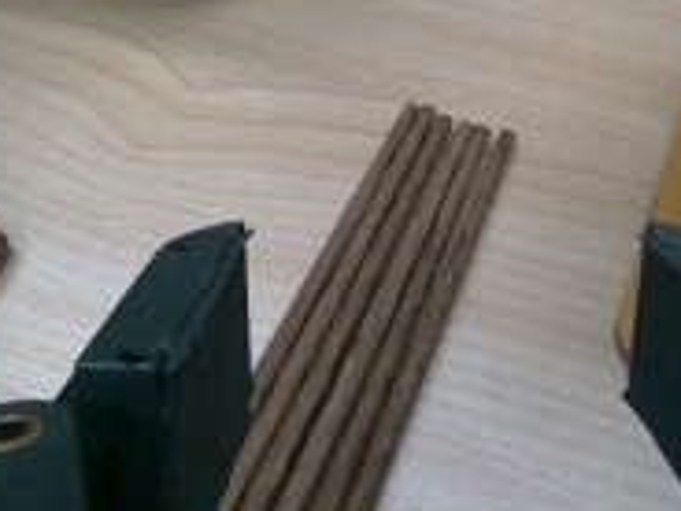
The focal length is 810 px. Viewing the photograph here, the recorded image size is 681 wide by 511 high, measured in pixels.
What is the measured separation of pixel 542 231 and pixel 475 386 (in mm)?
45

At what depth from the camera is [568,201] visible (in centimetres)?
20.2

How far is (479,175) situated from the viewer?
0.208 metres

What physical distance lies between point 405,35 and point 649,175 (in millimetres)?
84

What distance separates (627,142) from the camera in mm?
210

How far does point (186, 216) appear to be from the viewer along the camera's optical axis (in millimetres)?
212

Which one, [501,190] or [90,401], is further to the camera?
[501,190]

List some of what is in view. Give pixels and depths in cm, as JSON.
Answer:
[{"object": "chopsticks", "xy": [371, 342], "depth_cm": 18.3}]

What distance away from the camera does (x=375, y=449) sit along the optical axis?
172 millimetres

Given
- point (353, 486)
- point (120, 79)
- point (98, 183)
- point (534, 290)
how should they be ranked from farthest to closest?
point (120, 79), point (98, 183), point (534, 290), point (353, 486)

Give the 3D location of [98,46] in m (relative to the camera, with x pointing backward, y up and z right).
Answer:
(-0.251, 0.065, -0.075)

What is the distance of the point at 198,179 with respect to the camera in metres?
0.219

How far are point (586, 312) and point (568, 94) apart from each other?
6.9cm

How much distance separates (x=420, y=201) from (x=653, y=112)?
0.071m

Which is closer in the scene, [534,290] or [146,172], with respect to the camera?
[534,290]

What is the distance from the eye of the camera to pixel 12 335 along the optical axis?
19.9 cm

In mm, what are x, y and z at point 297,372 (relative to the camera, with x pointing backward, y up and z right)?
(-181, -26, -9)

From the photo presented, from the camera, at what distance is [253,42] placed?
246mm
